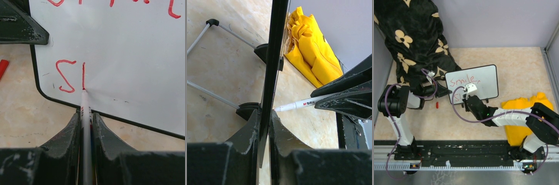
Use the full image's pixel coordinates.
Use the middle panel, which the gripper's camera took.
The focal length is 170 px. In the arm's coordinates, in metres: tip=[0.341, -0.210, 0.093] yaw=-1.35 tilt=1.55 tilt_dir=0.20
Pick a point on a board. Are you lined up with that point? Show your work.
Board: at (273, 57)
Spot straight below the gripper: (223, 144)
Error right in the image ≈ -0.040 m, after correcting for the viewing angle (in raw pixels, the point is right of the landing spot)
Error up in the image ≈ -0.016 m, after correcting for the viewing angle (in raw pixels, the point is above the landing spot)
Image right, in the arm's axes = (cos(yaw), sin(yaw)) = (cos(-1.35), sin(-1.35)) = (0.219, -0.976)
Image up, in the arm's axes = (-sin(yaw), cos(yaw)) = (0.976, 0.219)
Move = error right × image right + error up × image up = -0.040 × (0.219, -0.976) + (-0.016) × (0.976, 0.219) = (-0.024, 0.036) m
Target = tip + move = (0.341, -0.210) + (-0.024, 0.036) = (0.317, -0.174) m
Length of the move = √((-0.024)² + 0.036²) = 0.043 m
Lined up (within 0.02 m)? 0.043 ≥ 0.02, so no
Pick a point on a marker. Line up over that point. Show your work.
Marker: at (300, 104)
Spot straight below the gripper: (223, 144)
Error right in the image ≈ 0.068 m
Error up in the image ≈ 0.045 m
Image right, in the arm's axes = (cos(yaw), sin(yaw)) = (cos(-1.35), sin(-1.35)) = (0.219, -0.976)
Image up, in the arm's axes = (-sin(yaw), cos(yaw)) = (0.976, 0.219)
Move = error right × image right + error up × image up = 0.068 × (0.219, -0.976) + 0.045 × (0.976, 0.219) = (0.059, -0.057) m
Target = tip + move = (0.341, -0.210) + (0.059, -0.057) = (0.400, -0.267) m
Length of the move = √(0.059² + (-0.057)²) = 0.082 m
Lined up before moving (within 0.02 m)? 0.082 ≥ 0.02, so no
